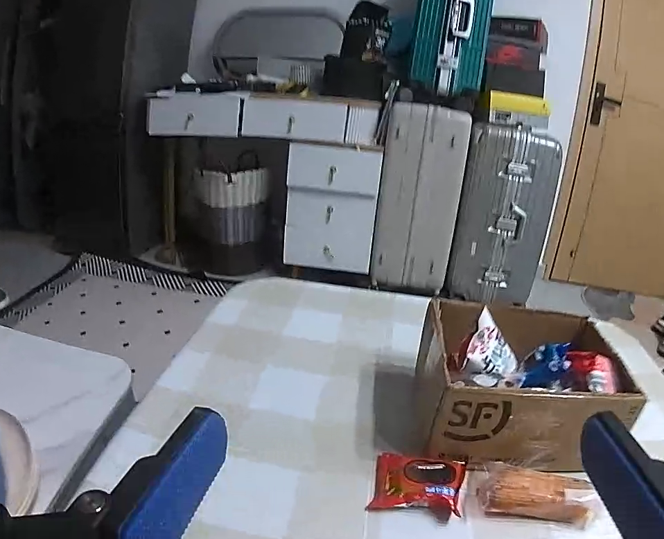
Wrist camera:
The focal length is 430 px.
Could you check if point (x=178, y=305) is closer to the camera than 130 centimeters?
no
Estimate the true distance between point (x=178, y=305) and point (x=555, y=80).
Roughly 252 centimeters in a straight line.
Tell me the distance from the viewpoint to point (x=555, y=80).
Estimated at 223 centimeters.
how far apart point (x=223, y=120) and point (x=278, y=517)
approx 184 centimeters
Say how far point (x=654, y=11) is from point (x=373, y=381).
~318 centimeters
What's the camera depth reading for point (x=654, y=11)?
The depth is 191 centimeters.
